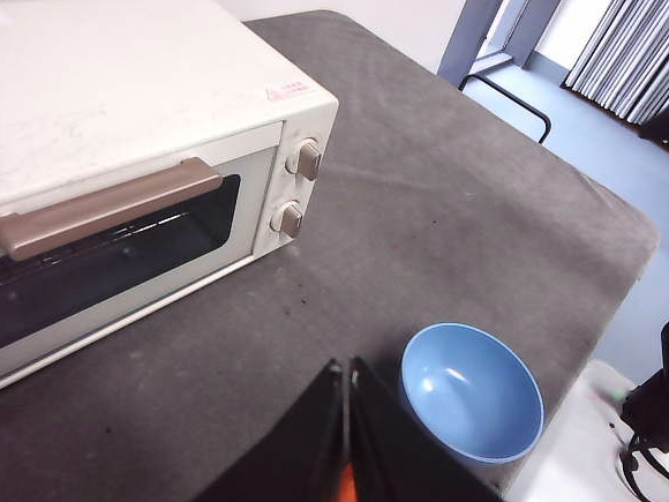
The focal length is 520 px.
I'd like the distance from the camera to the steamer at column 119, row 166. I need it in centimetres.
Approx. 32.4 cm
From where the camera is, is the bowl at column 473, row 392 the more distant one compared to the spot at column 300, row 251?
No
So how far away from us is the spot at column 171, row 22 in this picture? I need it in centimetres.
Approx. 46.3 cm
Tell me the distance from the camera to the spot at column 35, row 44. I need it in centimetres.
Approx. 38.4 cm
